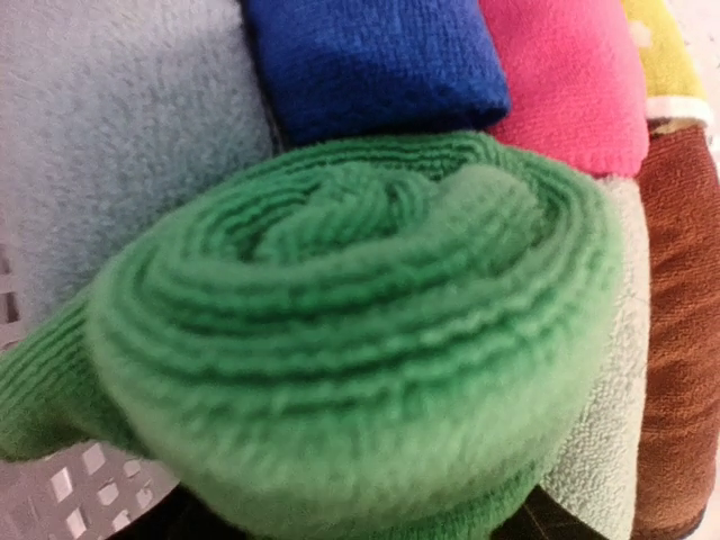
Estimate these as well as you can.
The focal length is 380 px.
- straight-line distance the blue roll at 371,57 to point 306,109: 15mm.
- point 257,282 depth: 47mm.
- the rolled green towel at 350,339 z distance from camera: 43mm.
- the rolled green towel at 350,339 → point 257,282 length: 14mm.
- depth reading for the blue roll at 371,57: 57mm.
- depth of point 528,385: 43mm.
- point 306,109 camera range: 65mm.
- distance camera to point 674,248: 79mm.
